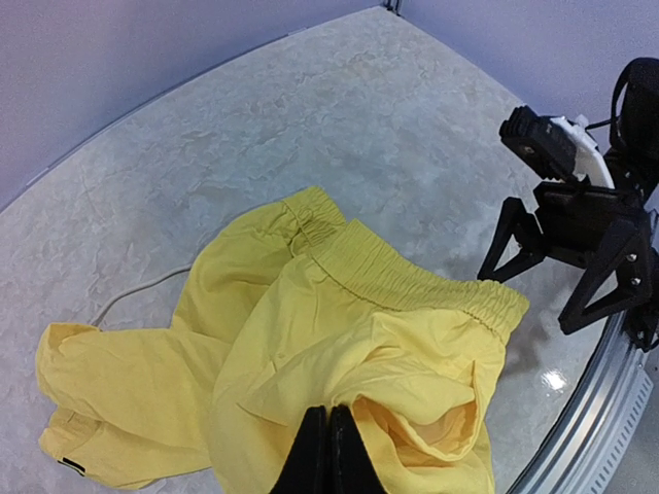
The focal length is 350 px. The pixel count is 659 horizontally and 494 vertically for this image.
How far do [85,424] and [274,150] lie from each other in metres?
0.384

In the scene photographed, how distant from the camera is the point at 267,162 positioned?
0.431m

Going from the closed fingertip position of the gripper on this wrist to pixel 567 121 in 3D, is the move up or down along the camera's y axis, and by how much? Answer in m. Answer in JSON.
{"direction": "up", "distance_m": 0.130}

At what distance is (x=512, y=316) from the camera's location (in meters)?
0.187

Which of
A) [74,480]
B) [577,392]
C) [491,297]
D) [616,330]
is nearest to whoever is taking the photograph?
[491,297]

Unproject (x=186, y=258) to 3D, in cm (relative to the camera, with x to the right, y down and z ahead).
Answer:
(-15.5, 1.8, 36.6)

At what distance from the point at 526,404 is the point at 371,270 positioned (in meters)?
0.266

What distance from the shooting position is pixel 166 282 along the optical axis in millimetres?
352

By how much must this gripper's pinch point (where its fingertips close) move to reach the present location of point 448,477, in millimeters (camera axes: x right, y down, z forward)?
(46, 37, 15)

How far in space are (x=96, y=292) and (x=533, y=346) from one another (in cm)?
51.3

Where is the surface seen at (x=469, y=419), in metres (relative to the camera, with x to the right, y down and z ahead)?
(0.060, 0.074, 0.126)

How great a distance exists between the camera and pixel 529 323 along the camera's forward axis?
1.206 feet

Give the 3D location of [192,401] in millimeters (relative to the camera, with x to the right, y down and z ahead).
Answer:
(-121, 143, 276)

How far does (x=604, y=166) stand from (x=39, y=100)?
1.990ft

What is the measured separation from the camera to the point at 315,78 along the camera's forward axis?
20.07 inches

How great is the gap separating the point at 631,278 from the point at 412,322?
16.7 cm

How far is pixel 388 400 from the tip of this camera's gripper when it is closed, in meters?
0.023

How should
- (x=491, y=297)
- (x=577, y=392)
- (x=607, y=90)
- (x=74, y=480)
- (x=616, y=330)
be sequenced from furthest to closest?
(x=607, y=90)
(x=616, y=330)
(x=577, y=392)
(x=74, y=480)
(x=491, y=297)

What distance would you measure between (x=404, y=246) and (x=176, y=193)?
280 mm

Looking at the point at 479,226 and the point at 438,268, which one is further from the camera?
the point at 479,226

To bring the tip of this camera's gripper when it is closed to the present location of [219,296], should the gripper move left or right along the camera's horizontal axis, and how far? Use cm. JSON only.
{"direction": "left", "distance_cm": 10.5}

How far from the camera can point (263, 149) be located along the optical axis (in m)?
0.439

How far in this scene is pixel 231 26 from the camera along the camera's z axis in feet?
1.572

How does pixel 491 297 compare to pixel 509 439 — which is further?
pixel 509 439

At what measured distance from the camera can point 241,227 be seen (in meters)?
0.354

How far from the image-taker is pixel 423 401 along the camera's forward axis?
113 mm
